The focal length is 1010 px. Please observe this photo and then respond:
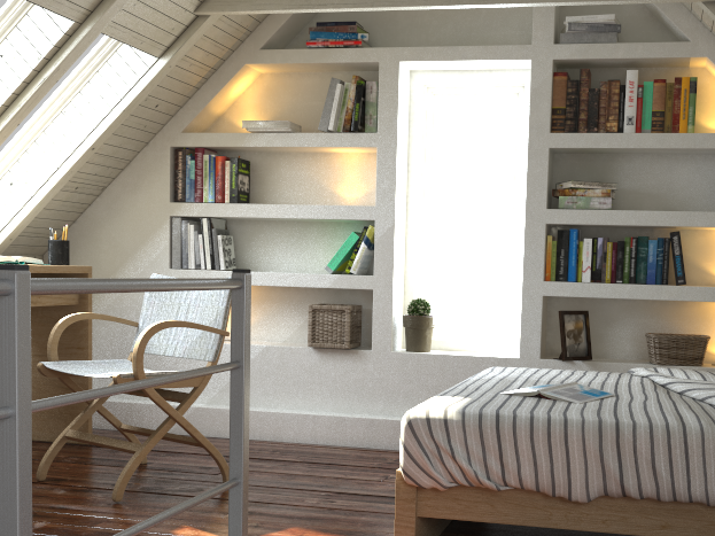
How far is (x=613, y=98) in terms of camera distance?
4.45 m

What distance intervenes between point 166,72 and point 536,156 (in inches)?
65.2

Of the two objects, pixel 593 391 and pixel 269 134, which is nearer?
pixel 593 391

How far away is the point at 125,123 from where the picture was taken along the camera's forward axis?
4746mm

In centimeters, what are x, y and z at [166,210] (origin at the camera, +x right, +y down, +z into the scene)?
(-92, -27, 503)

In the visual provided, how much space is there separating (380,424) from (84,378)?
4.43 feet

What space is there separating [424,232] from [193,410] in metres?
1.41

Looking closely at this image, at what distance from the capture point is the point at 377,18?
4940 mm

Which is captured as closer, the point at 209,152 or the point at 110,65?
the point at 110,65

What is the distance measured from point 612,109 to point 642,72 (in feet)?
0.91

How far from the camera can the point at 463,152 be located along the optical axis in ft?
16.3

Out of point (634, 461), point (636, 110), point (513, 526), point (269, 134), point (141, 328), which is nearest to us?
point (634, 461)

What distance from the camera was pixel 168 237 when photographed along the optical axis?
5028mm

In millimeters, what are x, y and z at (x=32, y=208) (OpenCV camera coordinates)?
(-1450, -258, 4684)

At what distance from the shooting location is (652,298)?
4354 millimetres

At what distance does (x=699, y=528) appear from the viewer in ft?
8.45

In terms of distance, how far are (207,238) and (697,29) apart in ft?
7.96

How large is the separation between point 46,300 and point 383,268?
4.86 ft

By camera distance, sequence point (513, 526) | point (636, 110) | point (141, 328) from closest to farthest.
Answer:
point (513, 526)
point (141, 328)
point (636, 110)

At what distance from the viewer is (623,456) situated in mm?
2575

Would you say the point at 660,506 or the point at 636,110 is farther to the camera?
the point at 636,110

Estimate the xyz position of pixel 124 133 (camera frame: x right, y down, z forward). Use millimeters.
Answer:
(-1065, -608, 4815)

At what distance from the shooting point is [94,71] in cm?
458
